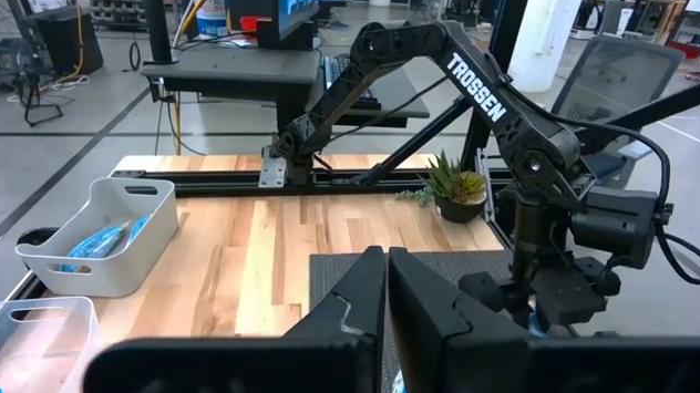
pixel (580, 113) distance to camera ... 202.1 cm
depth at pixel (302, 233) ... 64.1 cm
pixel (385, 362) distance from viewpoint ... 44.1 cm
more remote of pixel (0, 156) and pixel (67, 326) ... pixel (0, 156)
